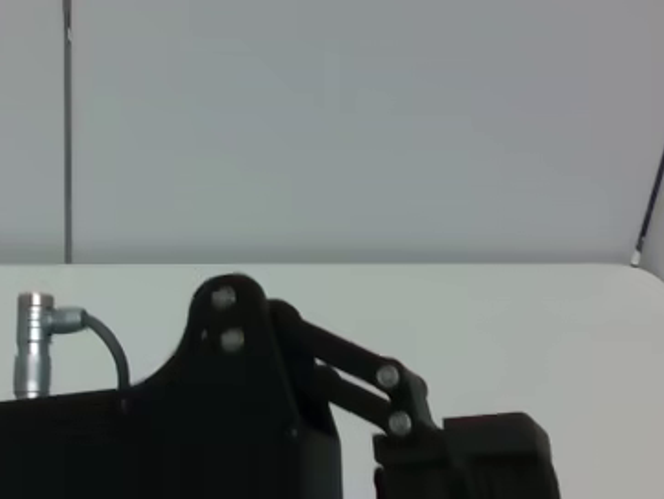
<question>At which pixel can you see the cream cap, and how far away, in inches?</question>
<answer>Not in this picture</answer>
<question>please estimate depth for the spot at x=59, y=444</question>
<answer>9.0 in</answer>
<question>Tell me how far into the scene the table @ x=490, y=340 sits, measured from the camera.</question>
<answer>26.8 in</answer>
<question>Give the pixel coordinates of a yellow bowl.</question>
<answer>Not in the image</answer>
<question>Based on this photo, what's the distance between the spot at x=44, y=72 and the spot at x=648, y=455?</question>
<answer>16.0 in</answer>
